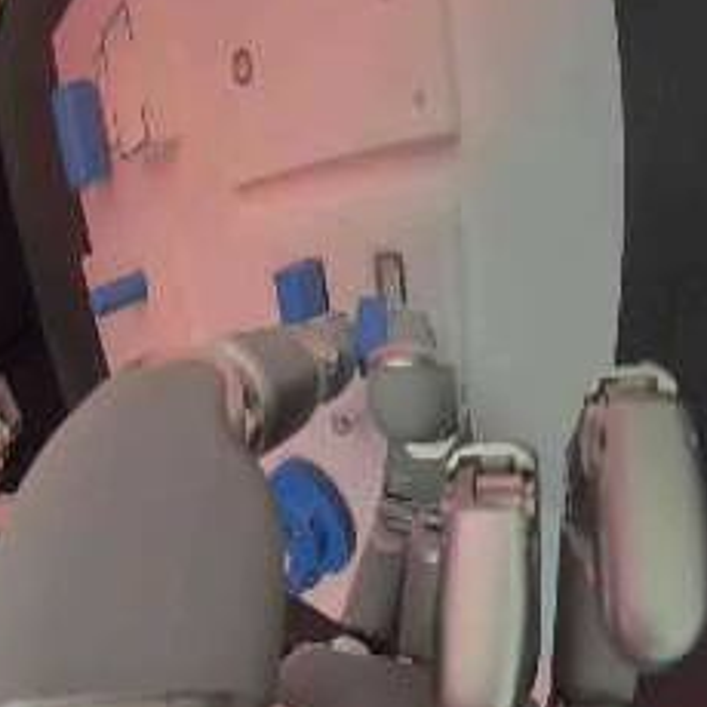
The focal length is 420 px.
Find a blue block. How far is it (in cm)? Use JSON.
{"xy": [75, 102], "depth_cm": 22.6}
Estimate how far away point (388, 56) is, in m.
0.12
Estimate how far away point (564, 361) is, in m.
0.12
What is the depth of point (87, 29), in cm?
22.6
